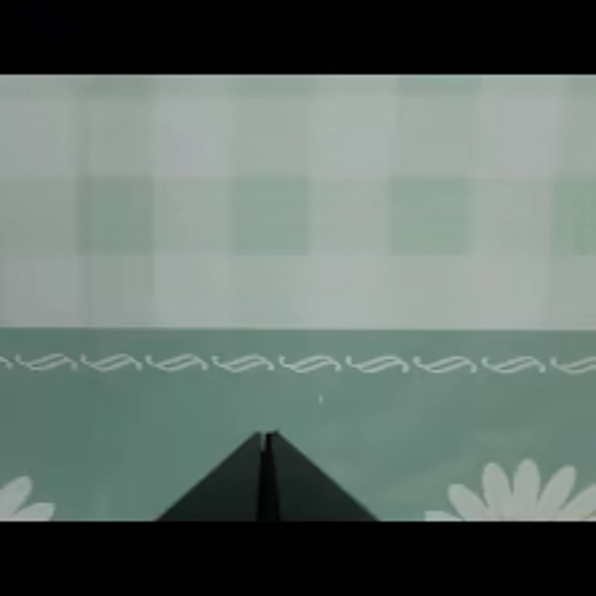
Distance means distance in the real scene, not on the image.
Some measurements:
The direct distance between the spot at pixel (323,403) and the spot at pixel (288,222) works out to 10.4 centimetres.
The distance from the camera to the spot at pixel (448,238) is 33.3 centimetres.
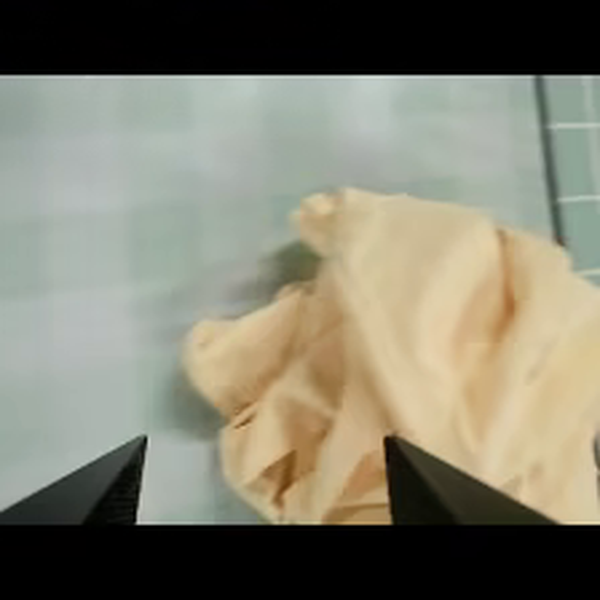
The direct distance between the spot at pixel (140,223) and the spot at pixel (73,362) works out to 8.5 centimetres.
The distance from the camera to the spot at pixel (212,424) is 33.8 centimetres.
